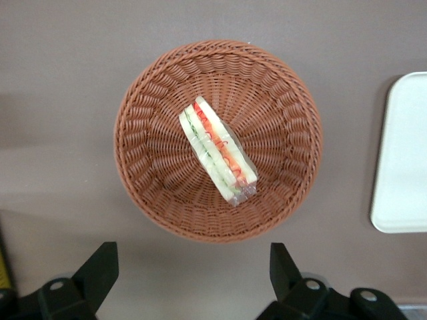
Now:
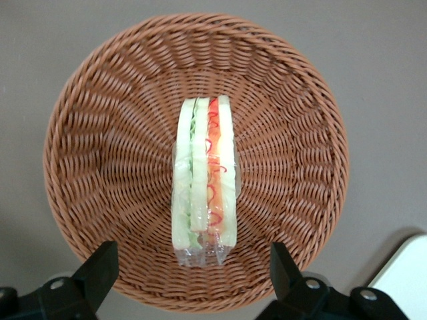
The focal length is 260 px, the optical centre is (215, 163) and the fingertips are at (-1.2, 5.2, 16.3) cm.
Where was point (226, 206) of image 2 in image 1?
[238, 162]
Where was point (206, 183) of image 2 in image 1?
[221, 157]
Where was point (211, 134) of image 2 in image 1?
[206, 127]
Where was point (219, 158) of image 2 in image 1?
[219, 137]
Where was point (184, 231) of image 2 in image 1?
[225, 189]
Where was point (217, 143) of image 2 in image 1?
[212, 130]
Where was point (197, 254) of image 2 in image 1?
[239, 196]
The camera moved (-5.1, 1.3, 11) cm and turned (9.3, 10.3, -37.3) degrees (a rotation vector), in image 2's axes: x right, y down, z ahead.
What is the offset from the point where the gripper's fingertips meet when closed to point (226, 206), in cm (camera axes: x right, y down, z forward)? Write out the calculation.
Same point in image 1: (238, 162)
Lens distortion: small
Corrected for the turn = (238, 162) rotated by (-9.3, -10.3, 37.3) degrees = (177, 201)
Parallax in x = 177 - 226 = -49 px
Pixels from centre = 177 - 215 = -38 px
Depth = (focal length · move right - pixels from centre · move ahead) / parallax = (260 · (-5.1) - (-38) · 11) / (-49) = (-1326 - (-418)) / (-49) = -908 / (-49) = 18.5 cm
Right of the camera = (x - centre x) · depth / focal length = (226 - 215) · 18.5 / 260 = 0.8 cm
Down from the camera = (y - centre y) · depth / focal length = (206 - 163) · 18.5 / 260 = 3.1 cm
From the fingertips = (right, down, depth) - fingertips = (0.8, 3.1, 18.5) - (-1.2, 5.2, 16.3) = (2.0, -2.1, 2.2) cm
Would closing now pinch that exact spot? no
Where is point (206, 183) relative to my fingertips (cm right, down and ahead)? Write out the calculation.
Same point in image 1: (221, 157)
Lens distortion: small
Corrected for the turn = (221, 157) rotated by (-9.3, -10.3, 37.3) degrees = (166, 187)
Parallax in x = 166 - 206 = -40 px
Pixels from centre = 166 - 215 = -49 px
Depth = (focal length · move right - pixels from centre · move ahead) / parallax = (260 · (-5.1) - (-49) · 11) / (-40) = (-1326 - (-539)) / (-40) = -787 / (-40) = 19.7 cm
Right of the camera = (x - centre x) · depth / focal length = (206 - 215) · 19.7 / 260 = -0.7 cm
Down from the camera = (y - centre y) · depth / focal length = (183 - 163) · 19.7 / 260 = 1.5 cm
From the fingertips = (right, down, depth) - fingertips = (-0.7, 1.5, 19.7) - (-1.2, 5.2, 16.3) = (0.5, -3.7, 3.4) cm
Would closing now pinch that exact spot? no
